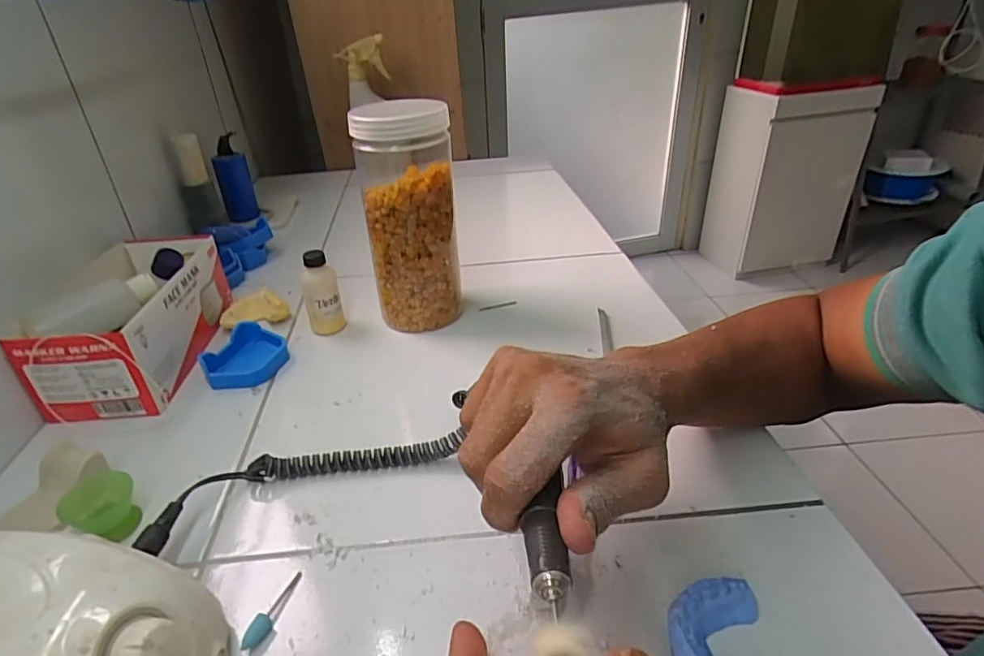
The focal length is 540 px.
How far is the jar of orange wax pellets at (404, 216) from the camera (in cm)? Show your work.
Opposite edges: (393, 99), (427, 332)
True span ≈ 23.2 cm
Span in the image = √((427 − 393)² + (332 − 99)²) = 235 px
Depth = focal length × true span ÷ span in the image = 540 × 23.2 ÷ 235 = 53.3 cm
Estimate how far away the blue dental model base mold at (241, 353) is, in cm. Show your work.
Opposite edges: (212, 389), (277, 334)
True span ≈ 8.2 cm
Span in the image = √((277 − 212)² + (389 − 334)²) = 85 px
Depth = focal length × true span ÷ span in the image = 540 × 8.2 ÷ 85 = 52.1 cm
